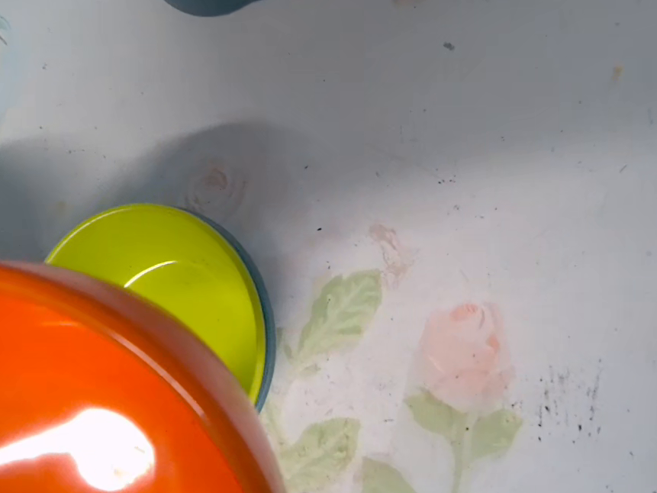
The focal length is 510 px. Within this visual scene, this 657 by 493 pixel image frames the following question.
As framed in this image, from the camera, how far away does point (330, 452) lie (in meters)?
0.265

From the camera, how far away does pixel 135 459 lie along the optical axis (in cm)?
12.2

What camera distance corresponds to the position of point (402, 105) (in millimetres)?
276

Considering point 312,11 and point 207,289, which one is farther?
point 312,11

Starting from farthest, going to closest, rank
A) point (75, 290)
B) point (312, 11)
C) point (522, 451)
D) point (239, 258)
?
point (312, 11), point (522, 451), point (239, 258), point (75, 290)

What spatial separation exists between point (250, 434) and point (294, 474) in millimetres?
198

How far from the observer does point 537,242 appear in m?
0.268

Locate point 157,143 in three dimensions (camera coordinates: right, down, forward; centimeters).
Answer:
(-9.8, -5.5, 28.2)

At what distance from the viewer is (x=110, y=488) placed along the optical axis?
12.2 cm

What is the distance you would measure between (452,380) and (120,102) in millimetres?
230

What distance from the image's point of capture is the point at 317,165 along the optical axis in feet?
0.906

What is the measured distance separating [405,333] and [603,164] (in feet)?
0.405

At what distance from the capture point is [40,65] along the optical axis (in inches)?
11.50

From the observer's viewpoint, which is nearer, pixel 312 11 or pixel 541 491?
pixel 541 491

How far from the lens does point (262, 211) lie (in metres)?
0.275

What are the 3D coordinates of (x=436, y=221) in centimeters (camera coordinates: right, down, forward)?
(5.3, -1.2, 27.1)

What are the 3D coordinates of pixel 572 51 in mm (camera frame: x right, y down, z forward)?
(121, -92, 275)

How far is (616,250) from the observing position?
26.5cm

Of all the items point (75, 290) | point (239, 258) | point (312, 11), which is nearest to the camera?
point (75, 290)

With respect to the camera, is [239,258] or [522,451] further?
[522,451]

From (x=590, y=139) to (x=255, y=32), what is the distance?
0.181m

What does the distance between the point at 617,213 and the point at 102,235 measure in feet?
0.818

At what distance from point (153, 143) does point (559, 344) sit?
232mm
